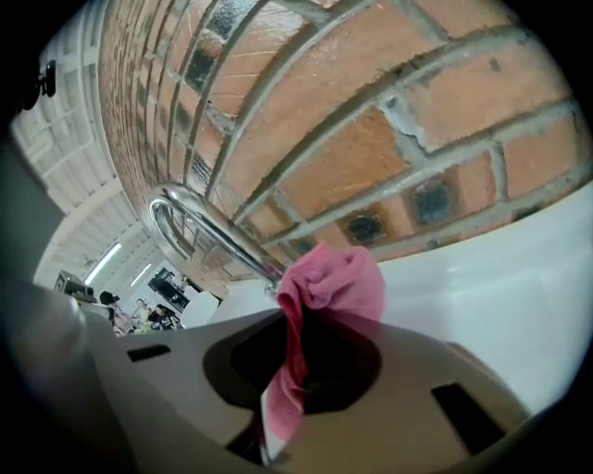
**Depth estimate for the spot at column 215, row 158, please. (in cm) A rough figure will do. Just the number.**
15

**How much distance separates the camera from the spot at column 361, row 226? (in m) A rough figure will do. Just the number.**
0.13

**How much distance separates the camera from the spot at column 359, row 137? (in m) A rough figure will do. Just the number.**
0.08

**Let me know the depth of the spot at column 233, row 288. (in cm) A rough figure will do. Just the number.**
49

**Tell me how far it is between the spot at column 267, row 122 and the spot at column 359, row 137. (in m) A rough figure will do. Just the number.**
0.08

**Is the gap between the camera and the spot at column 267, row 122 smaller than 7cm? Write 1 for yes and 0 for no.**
0

